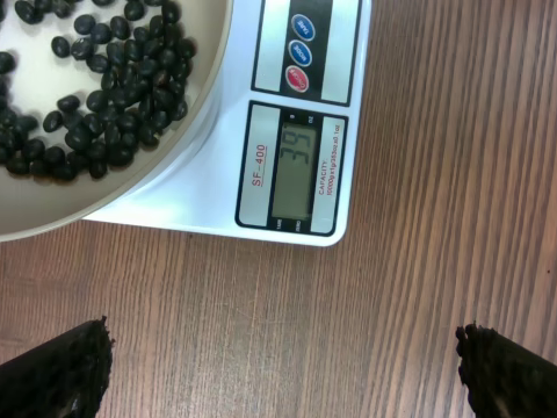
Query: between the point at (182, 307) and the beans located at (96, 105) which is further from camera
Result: point at (182, 307)
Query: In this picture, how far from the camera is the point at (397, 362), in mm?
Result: 222
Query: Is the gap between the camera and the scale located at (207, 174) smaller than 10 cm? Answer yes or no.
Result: no
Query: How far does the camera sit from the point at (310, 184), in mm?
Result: 206
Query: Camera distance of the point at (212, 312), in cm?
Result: 22.2
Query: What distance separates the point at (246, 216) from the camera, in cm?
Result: 20.2
